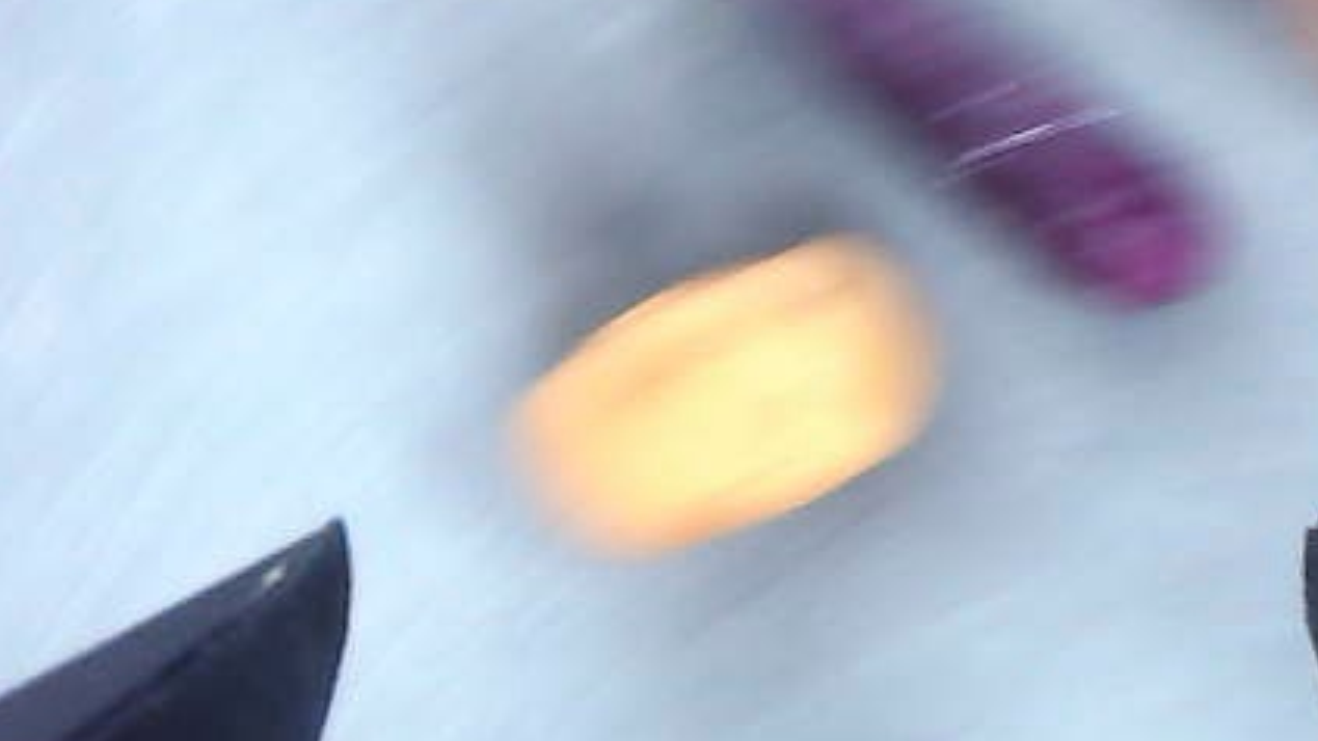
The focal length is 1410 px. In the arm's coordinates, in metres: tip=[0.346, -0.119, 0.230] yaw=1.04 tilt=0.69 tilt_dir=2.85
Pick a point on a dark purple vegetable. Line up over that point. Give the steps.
Dark purple vegetable: at (1029, 144)
Where the gripper would land: (1009, 667)
Error right in the image ≈ 0.012 m
Error up in the image ≈ 0.114 m
Image right, in the arm's axes = (cos(yaw), sin(yaw)) = (cos(1.04), sin(1.04)) = (0.506, 0.862)
Image up, in the arm's axes = (-sin(yaw), cos(yaw)) = (-0.862, 0.506)
Move = error right × image right + error up × image up = 0.012 × (0.506, 0.862) + 0.114 × (-0.862, 0.506) = (-0.092, 0.068) m
Goal = tip + move = (0.346, -0.119) + (-0.092, 0.068) = (0.254, -0.051) m
Distance to move = √((-0.092)² + 0.068²) = 0.114 m
Lined up before the move (within 0.02 m)? 0.114 ≥ 0.02, so no
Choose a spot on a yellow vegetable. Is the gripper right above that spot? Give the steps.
Yellow vegetable: at (752, 387)
Where the gripper would land: (1009, 667)
Error right in the image ≈ -0.049 m
Error up in the image ≈ 0.056 m
Image right, in the arm's axes = (cos(yaw), sin(yaw)) = (cos(1.04), sin(1.04)) = (0.506, 0.862)
Image up, in the arm's axes = (-sin(yaw), cos(yaw)) = (-0.862, 0.506)
Move = error right × image right + error up × image up = -0.049 × (0.506, 0.862) + 0.056 × (-0.862, 0.506) = (-0.073, -0.014) m
Goal = tip + move = (0.346, -0.119) + (-0.073, -0.014) = (0.273, -0.133) m
Distance to move = √((-0.073)² + (-0.014)²) = 0.074 m
Lined up (within 0.02 m)? 0.074 ≥ 0.02, so no
